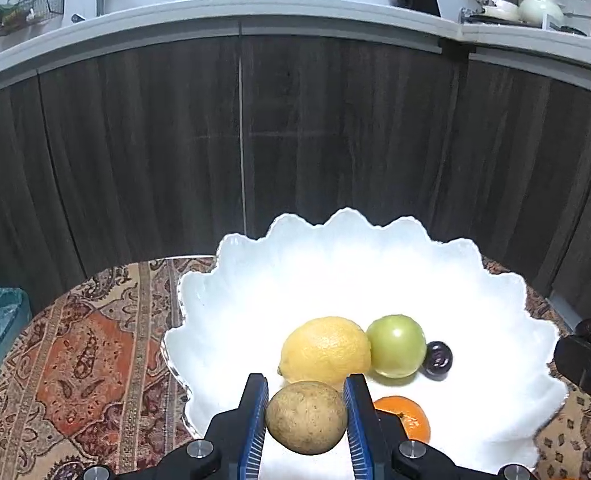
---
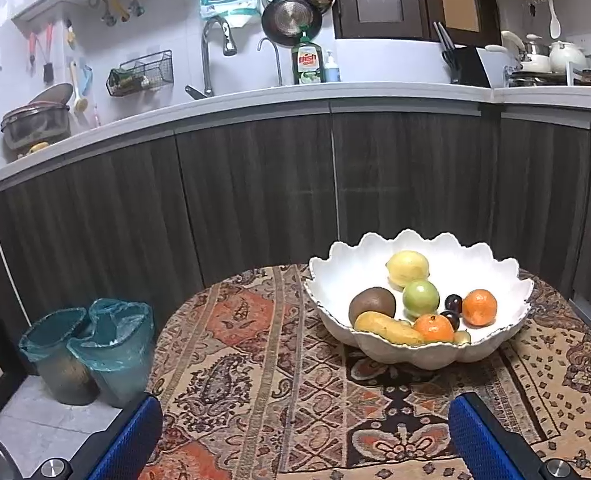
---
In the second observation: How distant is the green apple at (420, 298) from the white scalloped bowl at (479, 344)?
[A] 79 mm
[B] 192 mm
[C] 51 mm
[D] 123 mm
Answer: D
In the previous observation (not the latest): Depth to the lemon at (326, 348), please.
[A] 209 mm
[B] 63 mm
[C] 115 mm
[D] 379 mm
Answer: A
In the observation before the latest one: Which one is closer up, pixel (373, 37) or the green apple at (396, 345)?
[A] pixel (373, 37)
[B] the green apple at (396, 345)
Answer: B
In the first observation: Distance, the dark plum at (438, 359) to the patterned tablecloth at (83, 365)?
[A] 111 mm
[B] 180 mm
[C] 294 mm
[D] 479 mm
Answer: C
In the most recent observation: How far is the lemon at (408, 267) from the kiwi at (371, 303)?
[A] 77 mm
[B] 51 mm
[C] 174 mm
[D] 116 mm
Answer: D
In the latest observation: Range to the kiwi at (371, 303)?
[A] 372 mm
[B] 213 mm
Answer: A
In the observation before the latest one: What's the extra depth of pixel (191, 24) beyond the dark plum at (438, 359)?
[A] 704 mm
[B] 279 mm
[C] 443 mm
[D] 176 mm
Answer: B
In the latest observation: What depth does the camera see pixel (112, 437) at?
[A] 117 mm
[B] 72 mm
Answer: B
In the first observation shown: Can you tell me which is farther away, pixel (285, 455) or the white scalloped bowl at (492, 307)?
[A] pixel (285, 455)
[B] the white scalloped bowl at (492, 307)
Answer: B
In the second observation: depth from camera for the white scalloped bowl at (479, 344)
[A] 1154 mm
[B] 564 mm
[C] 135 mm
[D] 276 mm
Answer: D
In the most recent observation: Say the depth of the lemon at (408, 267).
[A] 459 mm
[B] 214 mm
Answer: A
